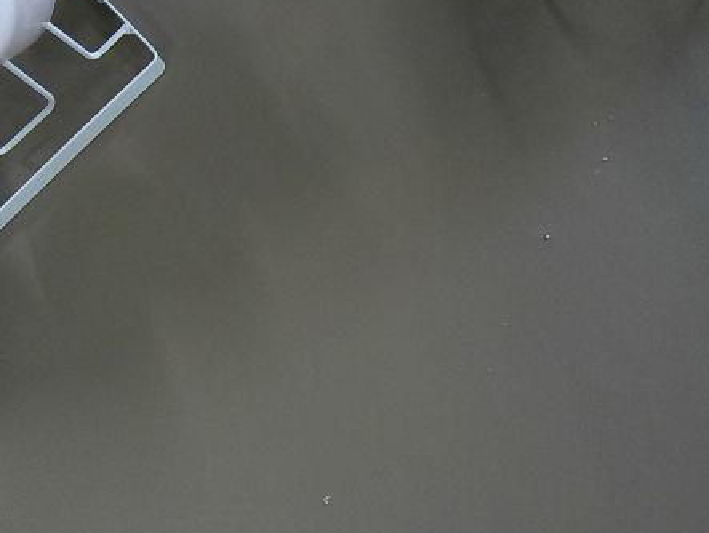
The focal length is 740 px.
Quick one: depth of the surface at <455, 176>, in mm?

390 mm

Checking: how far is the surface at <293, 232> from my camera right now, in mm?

390 mm

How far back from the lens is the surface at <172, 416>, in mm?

379 mm

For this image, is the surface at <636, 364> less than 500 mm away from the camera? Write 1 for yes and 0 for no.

1

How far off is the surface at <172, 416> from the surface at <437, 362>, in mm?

140 mm

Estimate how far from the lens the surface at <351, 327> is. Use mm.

382 mm

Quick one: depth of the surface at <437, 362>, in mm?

378 mm

